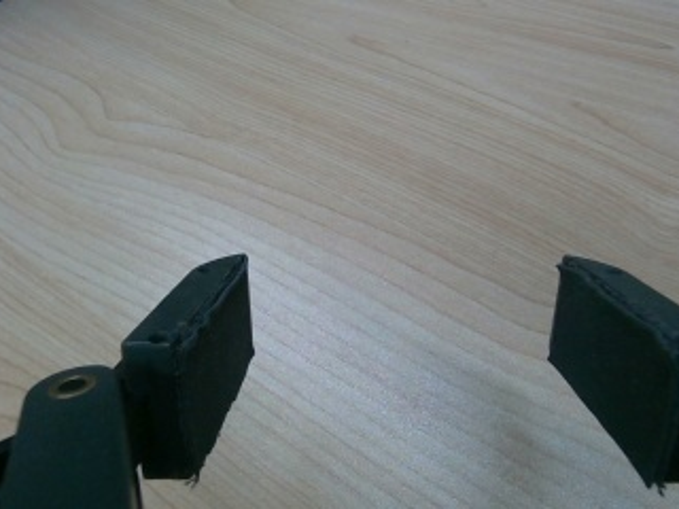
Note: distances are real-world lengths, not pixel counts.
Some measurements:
From the spot at pixel (219,302) to the spot at pixel (484,200) it is 121 millimeters.
Comparing how far the spot at pixel (340,304) and the spot at pixel (281,145) are from the camera, the farther is the spot at pixel (281,145).
Of the pair the spot at pixel (425,459) and the spot at pixel (262,81), the one farther out is the spot at pixel (262,81).
Measured from the camera, the farther of the spot at pixel (484,200) and the spot at pixel (219,302) is the spot at pixel (484,200).
Straight-line distance, the spot at pixel (262,81) to the spot at pixel (425,459): 186 millimeters.
The estimated depth of the spot at pixel (308,66) from the camera is 231 millimeters.
